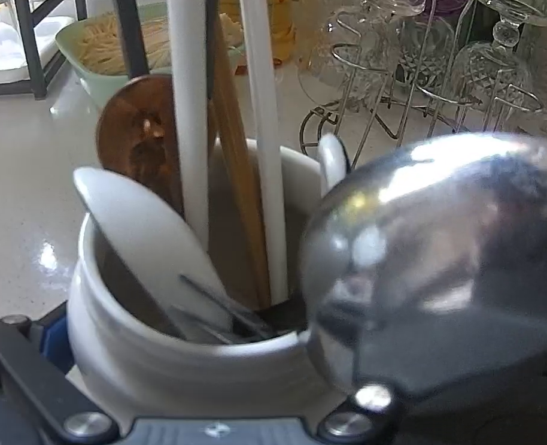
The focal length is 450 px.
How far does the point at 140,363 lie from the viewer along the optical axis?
7.9cm

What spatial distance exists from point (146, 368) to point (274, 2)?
38.9 centimetres

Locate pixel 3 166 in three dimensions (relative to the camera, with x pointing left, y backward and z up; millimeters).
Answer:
(205, -291, 41)

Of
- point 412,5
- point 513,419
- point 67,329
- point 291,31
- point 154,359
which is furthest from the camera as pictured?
point 291,31

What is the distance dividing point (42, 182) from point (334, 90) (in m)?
0.272

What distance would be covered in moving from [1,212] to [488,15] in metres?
0.385

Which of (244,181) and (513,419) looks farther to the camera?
(244,181)

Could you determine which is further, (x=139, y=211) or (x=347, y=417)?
(x=139, y=211)

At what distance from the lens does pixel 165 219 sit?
8.2 centimetres

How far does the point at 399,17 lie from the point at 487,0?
8.0 cm

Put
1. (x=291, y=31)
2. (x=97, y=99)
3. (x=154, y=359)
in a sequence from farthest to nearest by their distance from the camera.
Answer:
(x=291, y=31), (x=97, y=99), (x=154, y=359)

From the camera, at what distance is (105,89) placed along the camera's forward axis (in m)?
0.277

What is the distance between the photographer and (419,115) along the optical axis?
376 millimetres

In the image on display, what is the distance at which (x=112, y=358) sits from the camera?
0.082 metres

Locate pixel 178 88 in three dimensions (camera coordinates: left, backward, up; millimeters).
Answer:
(19, -84, 27)

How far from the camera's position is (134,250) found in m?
0.080

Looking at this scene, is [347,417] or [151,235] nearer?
[347,417]

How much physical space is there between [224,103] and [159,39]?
0.759 feet

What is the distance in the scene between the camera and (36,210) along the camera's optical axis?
263 millimetres

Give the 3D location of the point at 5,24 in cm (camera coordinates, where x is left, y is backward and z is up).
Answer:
(27.0, -35.8, 20.1)

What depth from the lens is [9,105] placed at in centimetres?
34.7

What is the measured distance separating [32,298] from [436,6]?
0.316 metres

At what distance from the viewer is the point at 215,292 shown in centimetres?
8.6
